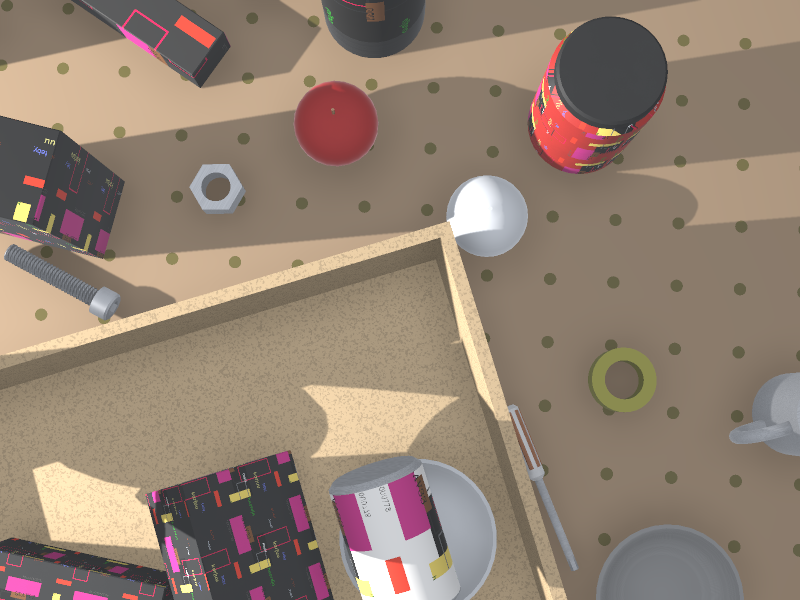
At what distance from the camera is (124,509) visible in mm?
866

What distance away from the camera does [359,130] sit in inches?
33.16

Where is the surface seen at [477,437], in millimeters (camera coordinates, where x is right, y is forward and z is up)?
(65, 871, -115)

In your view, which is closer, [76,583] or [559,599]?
[559,599]

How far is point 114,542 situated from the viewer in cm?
86.4

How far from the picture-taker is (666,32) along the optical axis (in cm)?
90.8

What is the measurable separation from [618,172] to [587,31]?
0.574 feet

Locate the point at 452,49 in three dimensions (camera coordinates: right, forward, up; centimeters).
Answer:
(4.6, 90.7, 21.7)

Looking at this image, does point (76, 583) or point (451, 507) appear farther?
point (451, 507)

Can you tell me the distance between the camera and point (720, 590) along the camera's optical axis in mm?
850

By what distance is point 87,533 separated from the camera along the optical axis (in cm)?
86.5

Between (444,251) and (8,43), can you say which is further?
(8,43)

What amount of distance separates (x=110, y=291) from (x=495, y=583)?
1.311 feet

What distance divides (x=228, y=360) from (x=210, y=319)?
56 millimetres

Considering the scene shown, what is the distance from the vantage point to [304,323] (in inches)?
34.69

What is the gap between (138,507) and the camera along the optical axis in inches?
34.11

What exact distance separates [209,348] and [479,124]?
11.78 inches
